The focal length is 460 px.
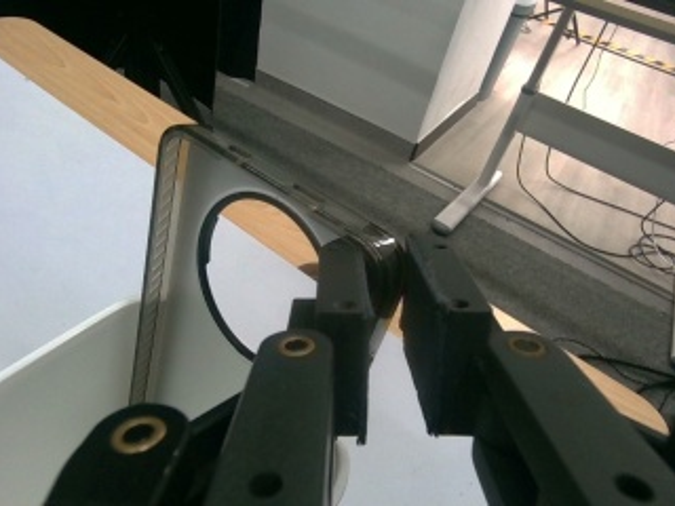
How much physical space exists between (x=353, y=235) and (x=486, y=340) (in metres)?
0.04

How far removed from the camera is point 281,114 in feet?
5.79

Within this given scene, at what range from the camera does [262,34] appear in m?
1.79

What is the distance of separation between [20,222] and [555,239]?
156.2cm

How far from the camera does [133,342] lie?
0.560 feet

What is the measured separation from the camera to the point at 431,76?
1.51 metres

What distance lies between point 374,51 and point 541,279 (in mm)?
936

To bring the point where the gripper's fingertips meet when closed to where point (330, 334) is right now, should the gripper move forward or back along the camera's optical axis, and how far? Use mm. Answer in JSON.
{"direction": "back", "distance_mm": 36}

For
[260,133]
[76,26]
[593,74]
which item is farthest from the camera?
[593,74]

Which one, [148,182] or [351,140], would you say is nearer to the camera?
[148,182]

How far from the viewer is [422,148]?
69.53 inches

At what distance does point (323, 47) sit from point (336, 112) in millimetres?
237

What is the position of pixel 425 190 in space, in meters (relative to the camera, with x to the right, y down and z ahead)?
(0.305, -0.217, 1.597)

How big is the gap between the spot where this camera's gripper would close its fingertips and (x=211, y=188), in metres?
0.05

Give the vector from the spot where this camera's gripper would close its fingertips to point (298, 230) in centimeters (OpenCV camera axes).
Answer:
(-4.2, -2.5, 26.8)

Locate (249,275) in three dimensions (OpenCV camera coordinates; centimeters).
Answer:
(-5.9, 1.5, 31.1)

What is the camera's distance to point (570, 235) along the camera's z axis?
1571 mm

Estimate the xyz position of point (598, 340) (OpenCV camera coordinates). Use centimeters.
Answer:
(71.4, 24.0, 124.6)

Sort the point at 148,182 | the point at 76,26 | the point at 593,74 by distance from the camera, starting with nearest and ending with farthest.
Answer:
the point at 148,182 → the point at 76,26 → the point at 593,74

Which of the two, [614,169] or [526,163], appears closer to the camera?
[614,169]

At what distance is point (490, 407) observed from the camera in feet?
0.23

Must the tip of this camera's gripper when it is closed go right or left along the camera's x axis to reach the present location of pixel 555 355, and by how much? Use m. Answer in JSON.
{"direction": "right", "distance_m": 0.023}

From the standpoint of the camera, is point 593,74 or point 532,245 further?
point 593,74

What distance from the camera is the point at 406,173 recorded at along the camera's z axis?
5.396 ft

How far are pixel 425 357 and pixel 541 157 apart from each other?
2.08 m

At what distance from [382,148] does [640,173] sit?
84.3 cm

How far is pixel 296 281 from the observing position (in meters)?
0.32
